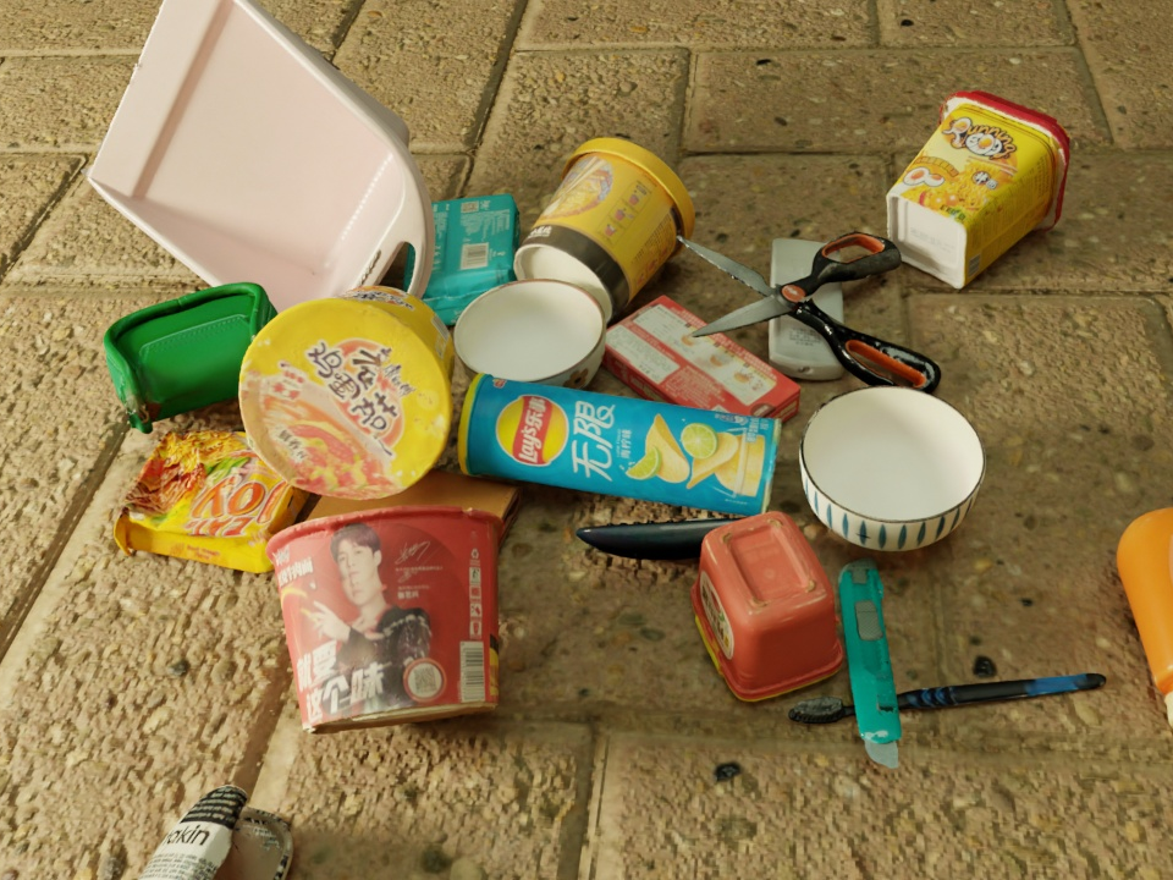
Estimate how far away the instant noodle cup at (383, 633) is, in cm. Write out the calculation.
Edges: (282, 619), (498, 619)
Physical size ~ 12.3 cm
Size in pixels = 498 - 282 = 216 px
Focal length ~ 1120 px
Distance = focal length * physical size / size in pixels = 1120 * 12.3 / 216 = 63.8 cm
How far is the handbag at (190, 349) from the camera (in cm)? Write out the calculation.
Edges: (111, 379), (276, 312)
Physical size ~ 13.5 cm
Size in pixels = sqrt((276 - 111)**2 + (379 - 312)**2) = 178 px
Distance = focal length * physical size / size in pixels = 1120 * 13.5 / 178 = 84.9 cm
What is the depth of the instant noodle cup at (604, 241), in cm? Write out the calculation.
Edges: (653, 153), (578, 286)
Physical size ~ 12.3 cm
Size in pixels = sqrt((653 - 578)**2 + (286 - 153)**2) = 153 px
Distance = focal length * physical size / size in pixels = 1120 * 12.3 / 153 = 90.0 cm
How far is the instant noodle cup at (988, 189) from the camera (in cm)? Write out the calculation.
Edges: (1033, 110), (930, 274)
Physical size ~ 15.8 cm
Size in pixels = sqrt((1033 - 930)**2 + (274 - 110)**2) = 194 px
Distance = focal length * physical size / size in pixels = 1120 * 15.8 / 194 = 91.2 cm
